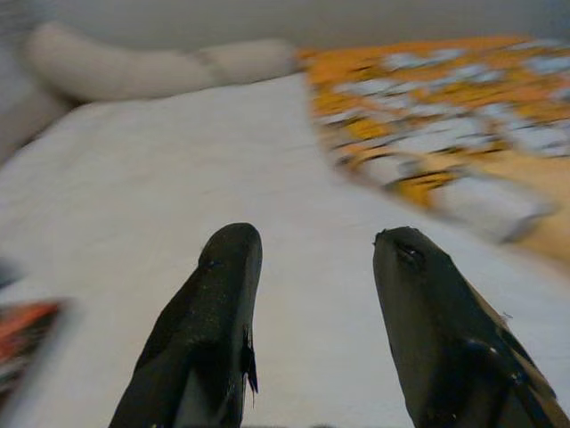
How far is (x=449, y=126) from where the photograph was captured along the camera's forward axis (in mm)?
677

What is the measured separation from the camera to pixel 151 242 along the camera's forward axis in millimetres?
471

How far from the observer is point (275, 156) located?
0.66m

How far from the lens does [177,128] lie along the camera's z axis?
83.2 centimetres

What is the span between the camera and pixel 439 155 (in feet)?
1.89

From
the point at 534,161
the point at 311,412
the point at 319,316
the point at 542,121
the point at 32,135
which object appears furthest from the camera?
the point at 32,135

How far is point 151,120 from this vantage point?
879 millimetres

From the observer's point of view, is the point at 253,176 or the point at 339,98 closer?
the point at 253,176

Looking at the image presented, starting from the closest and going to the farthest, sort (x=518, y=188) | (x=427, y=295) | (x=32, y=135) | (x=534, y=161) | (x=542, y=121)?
(x=427, y=295) → (x=518, y=188) → (x=534, y=161) → (x=542, y=121) → (x=32, y=135)

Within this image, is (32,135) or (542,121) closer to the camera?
(542,121)

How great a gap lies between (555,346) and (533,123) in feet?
1.63

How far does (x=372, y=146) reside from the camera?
24.44 inches

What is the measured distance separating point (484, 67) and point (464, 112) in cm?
35.9

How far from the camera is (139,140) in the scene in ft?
2.63

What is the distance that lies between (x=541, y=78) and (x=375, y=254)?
101.6cm

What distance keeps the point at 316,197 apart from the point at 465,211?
197 mm

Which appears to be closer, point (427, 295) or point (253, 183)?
point (427, 295)

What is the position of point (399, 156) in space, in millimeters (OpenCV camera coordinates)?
(164, -87, 535)

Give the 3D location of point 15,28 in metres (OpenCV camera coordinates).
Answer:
(-0.692, -0.478, 0.922)

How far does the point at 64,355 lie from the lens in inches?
13.13

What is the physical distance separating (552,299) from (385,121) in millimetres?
469

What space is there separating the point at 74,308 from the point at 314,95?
0.72 m

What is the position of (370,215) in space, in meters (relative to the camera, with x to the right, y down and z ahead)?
(0.109, -0.001, 0.478)
